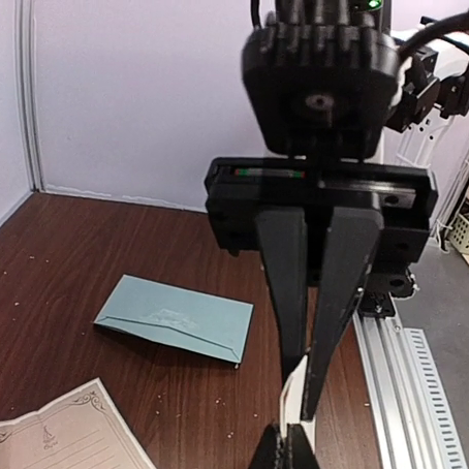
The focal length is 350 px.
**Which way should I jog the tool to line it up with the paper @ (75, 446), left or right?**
Pretty sure it's left.

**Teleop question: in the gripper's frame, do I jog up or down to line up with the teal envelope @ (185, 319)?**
It's down in the gripper's frame.

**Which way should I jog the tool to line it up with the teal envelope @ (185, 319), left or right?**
Pretty sure it's left.

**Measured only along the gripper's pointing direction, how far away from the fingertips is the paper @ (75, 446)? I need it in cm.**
Approx. 12.5 cm.

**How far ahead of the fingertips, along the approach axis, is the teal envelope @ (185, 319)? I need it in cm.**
34.5 cm.

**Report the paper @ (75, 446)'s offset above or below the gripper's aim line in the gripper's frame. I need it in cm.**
It's 23.1 cm down in the gripper's frame.

